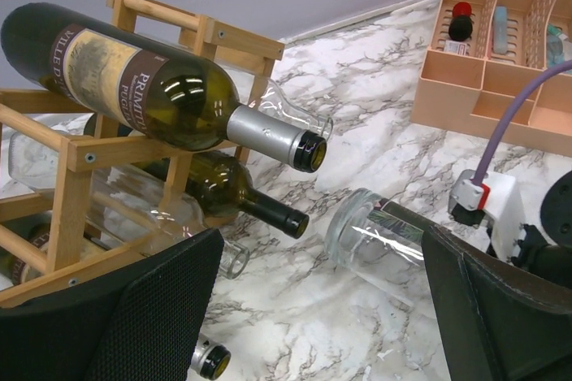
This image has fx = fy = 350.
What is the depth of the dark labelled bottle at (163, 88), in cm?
26.2
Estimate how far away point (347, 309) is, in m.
0.410
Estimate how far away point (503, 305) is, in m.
0.081
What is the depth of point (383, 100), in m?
0.577
